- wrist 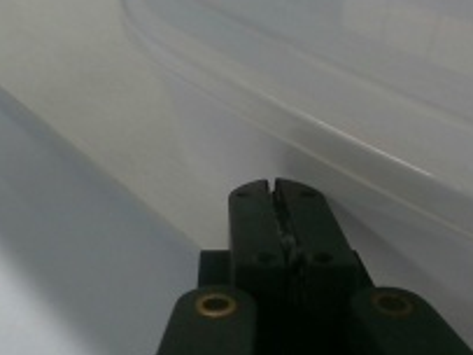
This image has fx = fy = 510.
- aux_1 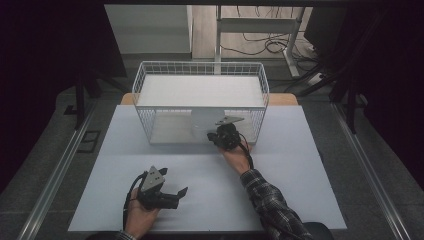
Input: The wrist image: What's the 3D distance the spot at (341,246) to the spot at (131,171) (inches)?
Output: 3.9 inches
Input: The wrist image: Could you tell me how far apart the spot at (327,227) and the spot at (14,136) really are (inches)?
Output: 6.3 inches
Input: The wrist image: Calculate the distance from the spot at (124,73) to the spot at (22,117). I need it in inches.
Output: 2.0 inches
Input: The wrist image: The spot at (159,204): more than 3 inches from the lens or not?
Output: Yes
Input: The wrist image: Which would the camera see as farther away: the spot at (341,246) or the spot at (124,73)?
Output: The spot at (124,73)
